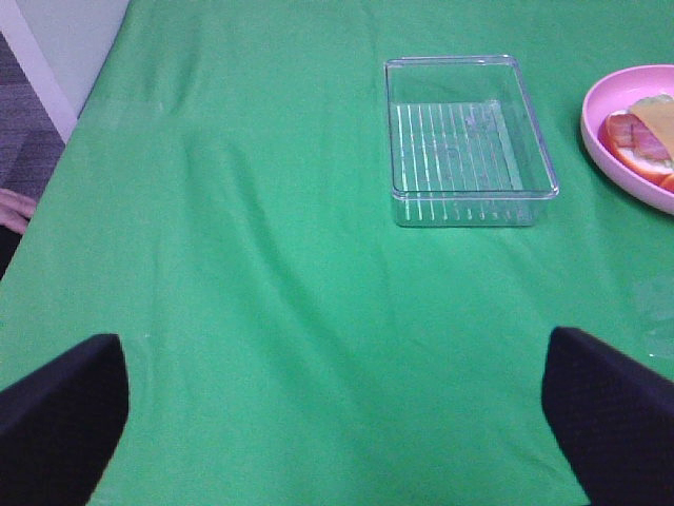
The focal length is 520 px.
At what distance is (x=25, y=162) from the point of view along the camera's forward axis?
1545 millimetres

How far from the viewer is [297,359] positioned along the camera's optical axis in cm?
38.0

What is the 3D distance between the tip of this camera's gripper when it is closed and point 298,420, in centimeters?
25.4

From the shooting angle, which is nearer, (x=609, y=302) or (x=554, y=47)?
(x=609, y=302)

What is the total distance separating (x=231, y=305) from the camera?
0.410 m

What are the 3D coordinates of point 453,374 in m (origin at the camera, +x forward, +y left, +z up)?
(0.372, -0.084, -0.103)

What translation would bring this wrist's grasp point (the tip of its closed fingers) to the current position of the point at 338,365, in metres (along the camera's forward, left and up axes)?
(0.257, -0.003, -0.066)

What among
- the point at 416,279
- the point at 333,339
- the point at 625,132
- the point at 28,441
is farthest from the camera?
the point at 625,132

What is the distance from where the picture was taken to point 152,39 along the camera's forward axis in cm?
65.3

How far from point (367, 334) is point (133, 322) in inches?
7.09

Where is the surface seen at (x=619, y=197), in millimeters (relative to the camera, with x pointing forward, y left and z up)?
(472, -256, 29)

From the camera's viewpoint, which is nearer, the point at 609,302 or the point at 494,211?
the point at 609,302

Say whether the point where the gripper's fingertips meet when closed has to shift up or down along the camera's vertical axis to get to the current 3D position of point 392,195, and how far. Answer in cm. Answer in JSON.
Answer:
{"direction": "up", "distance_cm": 6.4}

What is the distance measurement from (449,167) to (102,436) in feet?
1.435

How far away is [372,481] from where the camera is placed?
0.329 meters

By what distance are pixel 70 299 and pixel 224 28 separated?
0.406 m

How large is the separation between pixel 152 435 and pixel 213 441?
0.137ft

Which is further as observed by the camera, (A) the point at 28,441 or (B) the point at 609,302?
(B) the point at 609,302

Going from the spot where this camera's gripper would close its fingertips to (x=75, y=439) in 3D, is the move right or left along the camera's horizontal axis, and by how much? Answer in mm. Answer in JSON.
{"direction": "left", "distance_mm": 49}

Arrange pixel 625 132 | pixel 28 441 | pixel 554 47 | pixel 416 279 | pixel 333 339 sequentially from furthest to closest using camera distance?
pixel 554 47
pixel 625 132
pixel 416 279
pixel 333 339
pixel 28 441

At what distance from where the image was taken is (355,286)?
419 millimetres

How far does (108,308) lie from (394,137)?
12.21 inches

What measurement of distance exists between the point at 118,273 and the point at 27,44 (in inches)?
8.97

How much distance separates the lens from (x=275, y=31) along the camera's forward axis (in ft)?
2.176

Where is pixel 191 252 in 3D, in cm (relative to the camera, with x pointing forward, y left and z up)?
(44.4, 12.3, -1.9)

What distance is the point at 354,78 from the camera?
59.7cm

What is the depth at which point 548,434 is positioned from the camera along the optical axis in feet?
1.132
